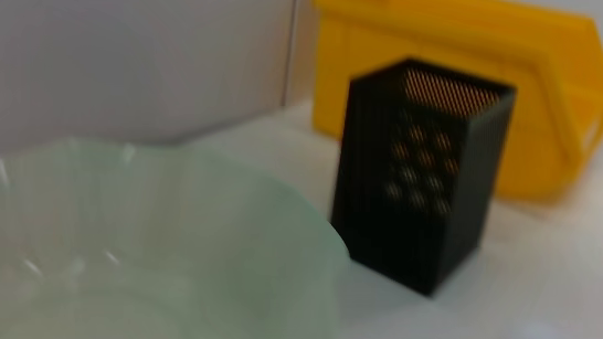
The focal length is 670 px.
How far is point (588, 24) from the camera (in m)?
0.535
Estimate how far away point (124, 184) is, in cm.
36.1
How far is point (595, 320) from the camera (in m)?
0.363
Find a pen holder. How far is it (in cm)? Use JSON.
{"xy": [424, 170], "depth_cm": 34.7}
